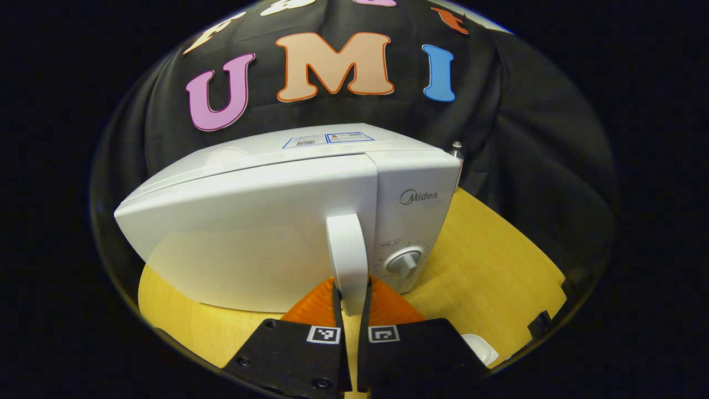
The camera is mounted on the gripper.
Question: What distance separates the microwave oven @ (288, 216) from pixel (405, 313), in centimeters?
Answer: 9.9 centimeters

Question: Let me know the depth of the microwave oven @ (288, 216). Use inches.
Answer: 4.2 inches

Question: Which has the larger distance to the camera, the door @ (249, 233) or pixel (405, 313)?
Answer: the door @ (249, 233)

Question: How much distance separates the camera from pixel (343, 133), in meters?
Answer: 0.197 meters

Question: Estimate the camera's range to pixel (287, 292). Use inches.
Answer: 6.3 inches

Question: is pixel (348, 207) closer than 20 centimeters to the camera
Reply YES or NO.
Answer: YES

